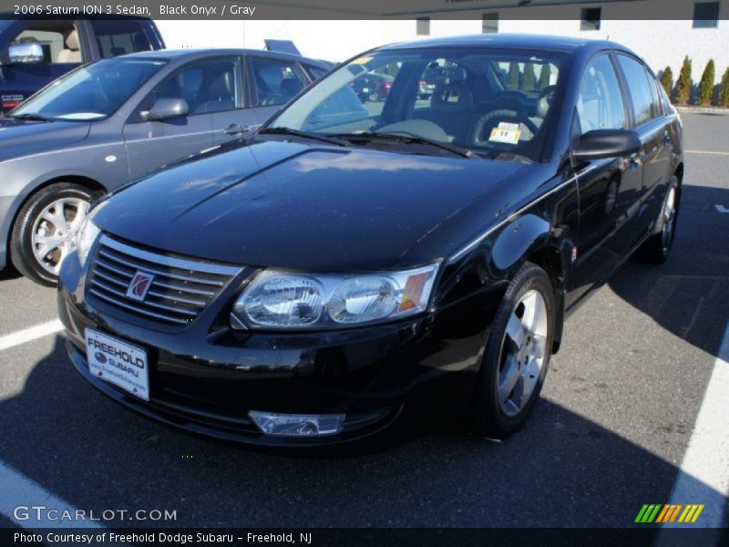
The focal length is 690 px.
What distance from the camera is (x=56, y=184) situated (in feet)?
15.5

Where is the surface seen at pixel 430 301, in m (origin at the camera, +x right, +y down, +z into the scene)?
(0.22, 0.09, 2.28)

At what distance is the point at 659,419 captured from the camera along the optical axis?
308 centimetres

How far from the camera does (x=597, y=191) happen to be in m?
3.39

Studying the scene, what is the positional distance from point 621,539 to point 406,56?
275 cm

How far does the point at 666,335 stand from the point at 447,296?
7.49ft

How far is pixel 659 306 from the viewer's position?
4500 mm

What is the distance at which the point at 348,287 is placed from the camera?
2248 millimetres

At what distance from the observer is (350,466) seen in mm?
2705

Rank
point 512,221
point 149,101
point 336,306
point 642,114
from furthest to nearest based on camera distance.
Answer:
point 149,101 → point 642,114 → point 512,221 → point 336,306

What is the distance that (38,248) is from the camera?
4660mm

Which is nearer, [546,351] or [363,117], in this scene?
[546,351]

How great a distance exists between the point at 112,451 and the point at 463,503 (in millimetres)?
1407

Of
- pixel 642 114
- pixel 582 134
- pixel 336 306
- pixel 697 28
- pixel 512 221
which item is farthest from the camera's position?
pixel 697 28

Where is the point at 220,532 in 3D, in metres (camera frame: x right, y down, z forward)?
(-0.50, 0.89, 2.35)

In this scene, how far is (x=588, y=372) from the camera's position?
139 inches

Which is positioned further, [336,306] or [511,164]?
[511,164]

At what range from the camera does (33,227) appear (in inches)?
180

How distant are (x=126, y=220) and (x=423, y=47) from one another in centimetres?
210

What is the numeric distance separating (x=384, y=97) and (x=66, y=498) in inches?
100

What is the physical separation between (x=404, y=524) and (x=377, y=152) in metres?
1.68

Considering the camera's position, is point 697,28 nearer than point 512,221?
No

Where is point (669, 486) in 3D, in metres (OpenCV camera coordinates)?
(1.16, 0.81, 2.61)
